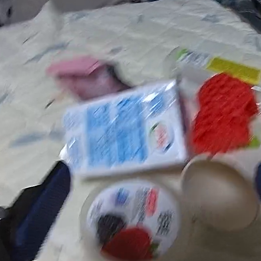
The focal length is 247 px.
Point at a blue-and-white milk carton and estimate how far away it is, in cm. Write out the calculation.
Location: (126, 131)
Endpoints: (115, 94), (127, 173)
Size in the image = √((127 - 115)² + (173 - 94)²) = 80 px
Physical size ≈ 6.4 cm
Distance from the camera = focal length · physical size / size in the image = 247 · 6.4 / 80 = 19.8 cm
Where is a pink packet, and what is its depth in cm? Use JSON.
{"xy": [86, 75], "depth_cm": 19.1}
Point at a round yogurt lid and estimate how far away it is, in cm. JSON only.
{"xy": [132, 219], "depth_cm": 17.6}
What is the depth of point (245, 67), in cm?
27.2
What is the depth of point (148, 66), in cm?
36.1
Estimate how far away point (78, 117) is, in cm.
20.4
